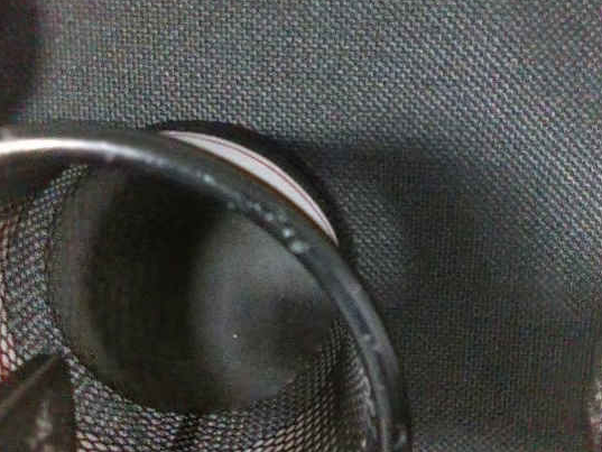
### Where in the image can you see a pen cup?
<346, 300>

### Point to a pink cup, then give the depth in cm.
Not found

